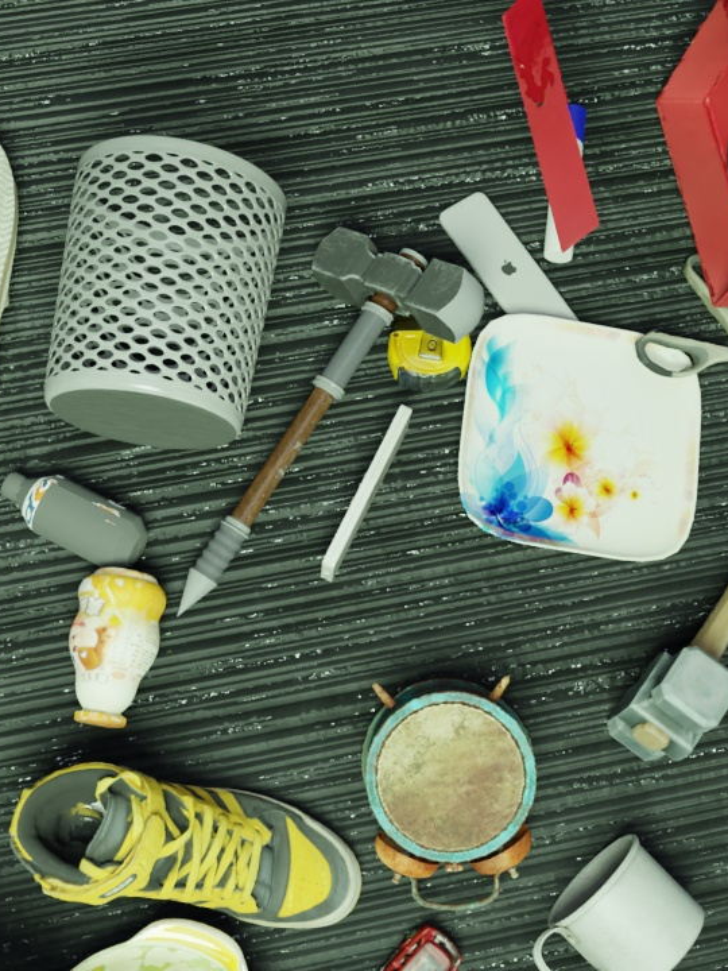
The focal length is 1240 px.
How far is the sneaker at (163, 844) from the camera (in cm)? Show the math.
Edges: (9, 824), (360, 868)
True span across the view ≈ 23.2 cm
Apparent span = √((360 − 9)² + (868 − 824)²) = 354 px
Distance from the camera = focal length × true span ÷ apparent span = 1240 × 23.2 ÷ 354 = 81.3 cm
